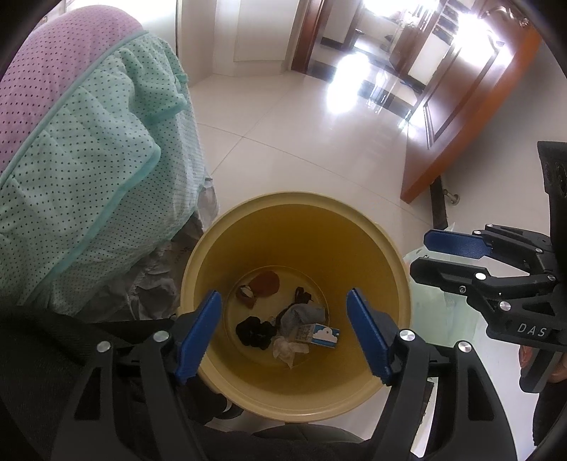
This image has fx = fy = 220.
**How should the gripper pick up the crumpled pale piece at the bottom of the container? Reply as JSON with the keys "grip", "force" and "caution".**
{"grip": "pinch a raised fold from above", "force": "light", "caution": "it looks thin and may tear, and other items lie right beside it"}

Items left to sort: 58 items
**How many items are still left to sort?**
There are 58 items left to sort.

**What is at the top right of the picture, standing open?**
A brown wooden door

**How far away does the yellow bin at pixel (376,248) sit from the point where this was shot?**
around 30.1 centimeters

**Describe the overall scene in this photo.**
The view looks down into a round yellowish container with a few small items at the bottom, standing on a pale tiled floor. Patterned fabric hangs at the upper left, and an open wooden door leads to a bright area at the top right. Black gripper fingers with blue tips reach in from the bottom, and another black gripper with a blue tip is at the right.

